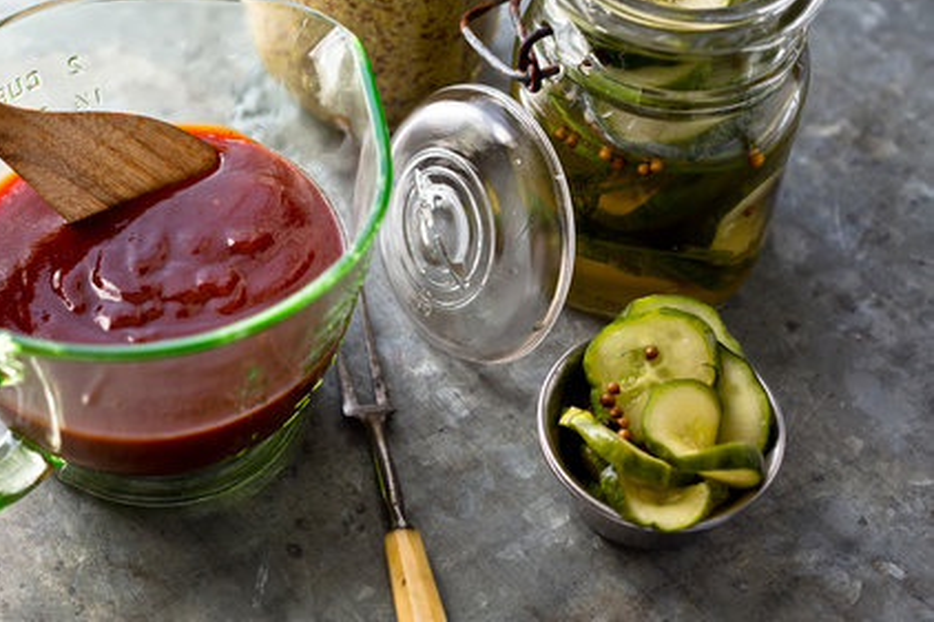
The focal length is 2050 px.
| the jar lid at (479, 226) estimated length | 8.3 cm. |
| the small metal bowl at (598, 510) measured width | 6.4 cm. |
| the jar lid at (479, 226) vs the glass measuring cup at (156, 384) nearer | The glass measuring cup. |
